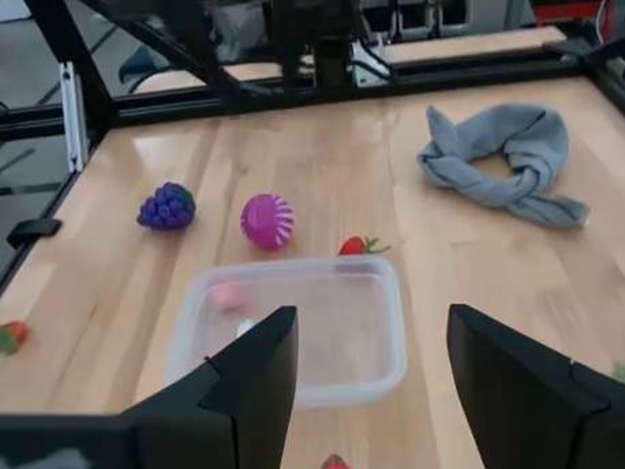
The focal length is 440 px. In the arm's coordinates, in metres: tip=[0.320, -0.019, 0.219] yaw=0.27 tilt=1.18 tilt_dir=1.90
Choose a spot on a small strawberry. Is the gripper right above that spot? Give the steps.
Small strawberry: pixel (359, 244)
Going straight down, the gripper lands: below the picture
Gap right in the picture ≈ -0.010 m
Gap up in the picture ≈ 0.239 m
Picture right, in the arm's axes = (cos(yaw), sin(yaw)) = (cos(0.27), sin(0.27)) = (0.964, 0.267)
Picture up, in the arm's axes = (-sin(yaw), cos(yaw)) = (-0.267, 0.964)
Move = gap right * picture right + gap up * picture up = -0.010 * (0.964, 0.267) + 0.239 * (-0.267, 0.964) = (-0.073, 0.228) m
New position = tip + move = (0.320, -0.019) + (-0.073, 0.228) = (0.247, 0.209) m
Distance to move = sqrt((-0.073)^2 + 0.228^2) = 0.239 m
Lined up (within 0.02 m)? 0.239 >= 0.02, so no
